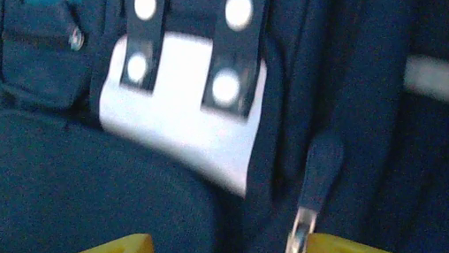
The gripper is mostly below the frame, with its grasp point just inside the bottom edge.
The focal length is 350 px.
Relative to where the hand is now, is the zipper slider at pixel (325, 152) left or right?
right
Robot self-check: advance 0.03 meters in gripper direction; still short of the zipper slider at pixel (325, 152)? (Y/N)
Y
